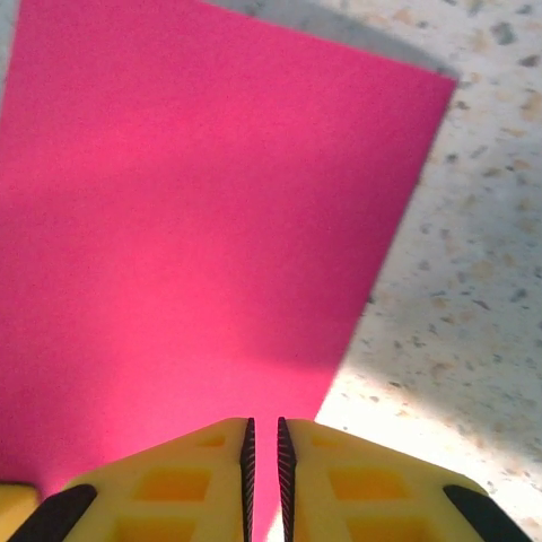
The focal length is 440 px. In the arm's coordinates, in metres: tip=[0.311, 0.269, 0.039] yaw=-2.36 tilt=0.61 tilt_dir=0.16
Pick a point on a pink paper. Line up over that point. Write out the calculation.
Pink paper: pixel (204, 169)
Where the gripper would land: (314, 397)
Error right in the picture ≈ -0.019 m
Error up in the picture ≈ 0.057 m
Picture right, in the arm's axes = (cos(yaw), sin(yaw)) = (cos(-2.36), sin(-2.36)) = (-0.710, -0.704)
Picture up, in the arm's axes = (-sin(yaw), cos(yaw)) = (0.704, -0.710)
Move = error right × picture right + error up × picture up = -0.019 × (-0.710, -0.704) + 0.057 × (0.704, -0.710) = (0.054, -0.027) m
New position = tip + move = (0.311, 0.269) + (0.054, -0.027) = (0.365, 0.242) m
Distance to move = √(0.054² + (-0.027)²) = 0.060 m
Already lined up (within 0.02 m)? 0.060 ≥ 0.02, so no
